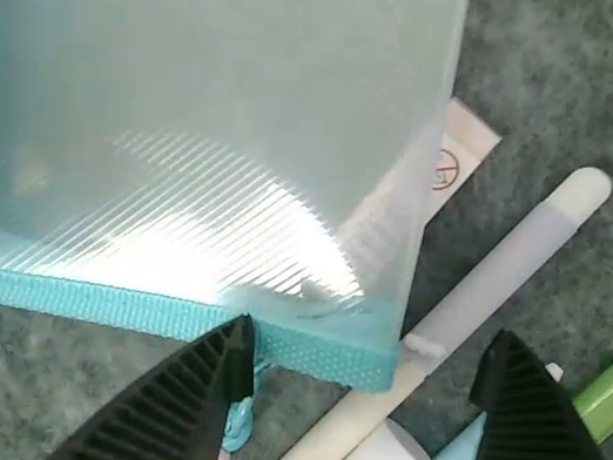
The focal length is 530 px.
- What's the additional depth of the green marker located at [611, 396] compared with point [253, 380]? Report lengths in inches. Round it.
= 1
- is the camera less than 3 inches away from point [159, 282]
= no
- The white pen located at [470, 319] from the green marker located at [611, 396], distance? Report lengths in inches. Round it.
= 2
